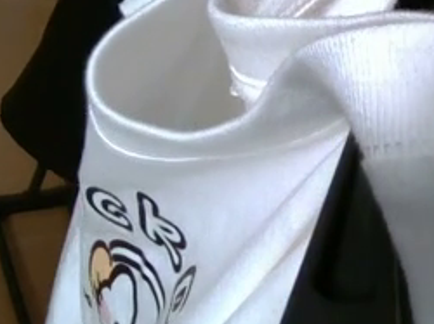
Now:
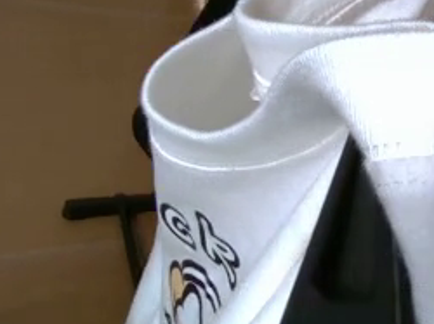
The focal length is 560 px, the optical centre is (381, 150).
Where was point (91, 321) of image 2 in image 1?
out of view
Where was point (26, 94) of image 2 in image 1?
out of view
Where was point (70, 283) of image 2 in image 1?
out of view
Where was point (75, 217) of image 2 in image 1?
out of view
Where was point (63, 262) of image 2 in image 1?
out of view
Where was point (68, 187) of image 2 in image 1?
out of view
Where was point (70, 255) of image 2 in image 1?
out of view
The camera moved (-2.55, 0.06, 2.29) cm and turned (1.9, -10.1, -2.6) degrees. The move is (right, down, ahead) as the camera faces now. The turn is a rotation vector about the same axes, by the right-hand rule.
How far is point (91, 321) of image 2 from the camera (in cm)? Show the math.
Match in image 1: out of view, so can't triangulate
Depth ≈ 117.0 cm
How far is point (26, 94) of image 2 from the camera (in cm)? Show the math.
Match in image 1: out of view, so can't triangulate
Depth ≈ 141.8 cm
